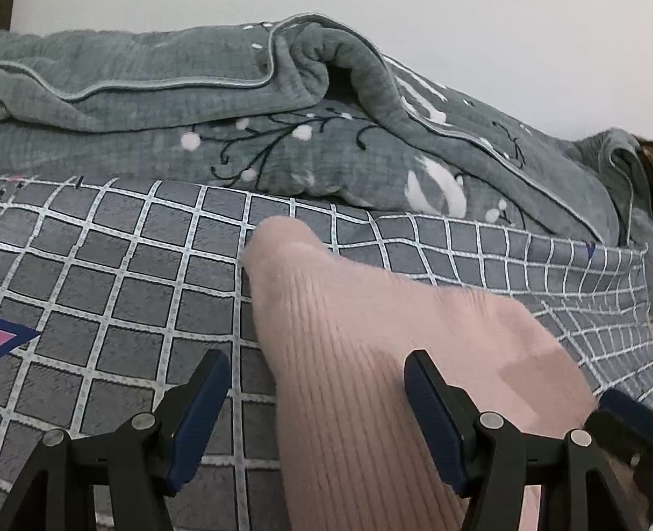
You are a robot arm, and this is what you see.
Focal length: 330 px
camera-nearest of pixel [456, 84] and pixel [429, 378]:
pixel [429, 378]
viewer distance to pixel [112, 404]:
13.1 cm
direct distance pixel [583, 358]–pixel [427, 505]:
30.2 cm
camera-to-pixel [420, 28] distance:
55.9 cm
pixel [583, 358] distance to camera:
26.4 cm
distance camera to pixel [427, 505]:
8.4 cm
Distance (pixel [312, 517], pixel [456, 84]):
79.6 cm
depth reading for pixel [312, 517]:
8.9 cm
